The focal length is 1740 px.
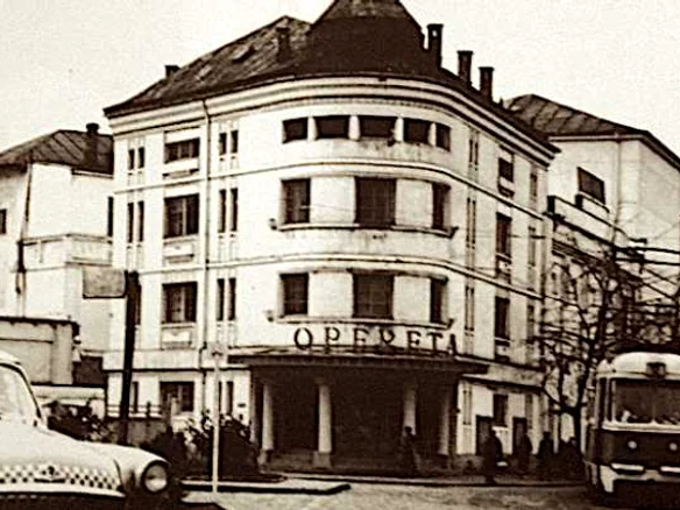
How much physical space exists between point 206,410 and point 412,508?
50.9 ft

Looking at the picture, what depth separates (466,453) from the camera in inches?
1729

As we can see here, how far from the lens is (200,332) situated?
42.8 meters

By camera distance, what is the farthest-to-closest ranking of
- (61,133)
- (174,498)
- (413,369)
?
(413,369) → (61,133) → (174,498)

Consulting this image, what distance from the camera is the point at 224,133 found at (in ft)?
137

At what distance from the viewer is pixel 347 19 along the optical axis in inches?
1659

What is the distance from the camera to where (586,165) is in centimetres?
5182

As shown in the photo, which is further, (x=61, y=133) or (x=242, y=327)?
(x=242, y=327)

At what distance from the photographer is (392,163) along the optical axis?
41.8 m

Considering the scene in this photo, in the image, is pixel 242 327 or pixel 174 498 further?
pixel 242 327

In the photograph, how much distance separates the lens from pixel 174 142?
42262 mm

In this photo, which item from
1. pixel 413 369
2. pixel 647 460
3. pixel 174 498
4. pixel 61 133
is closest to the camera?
pixel 174 498

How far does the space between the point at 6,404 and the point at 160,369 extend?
31.7 metres

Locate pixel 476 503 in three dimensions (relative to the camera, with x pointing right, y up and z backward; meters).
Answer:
(2.19, -3.98, -27.92)

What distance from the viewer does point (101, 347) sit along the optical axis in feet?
148

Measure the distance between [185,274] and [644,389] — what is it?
1738 centimetres

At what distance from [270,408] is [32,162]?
34.7 ft

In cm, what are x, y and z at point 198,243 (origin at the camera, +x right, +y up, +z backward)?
(-346, 27, -4255)

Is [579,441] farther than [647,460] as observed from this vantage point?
Yes

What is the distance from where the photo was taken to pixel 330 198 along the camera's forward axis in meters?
41.8

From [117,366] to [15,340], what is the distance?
551 inches

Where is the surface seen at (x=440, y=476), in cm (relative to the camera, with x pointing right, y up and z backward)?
(235, -517, -4063)

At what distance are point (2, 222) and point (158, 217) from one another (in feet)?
30.1
